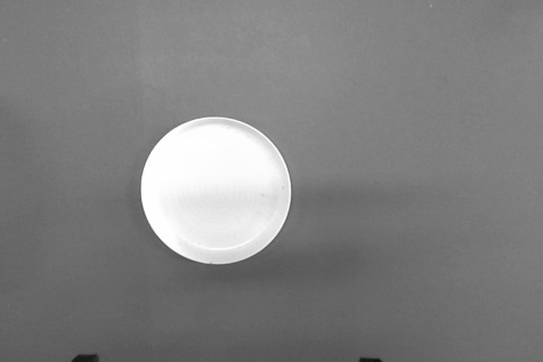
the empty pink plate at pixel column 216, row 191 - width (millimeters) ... 187
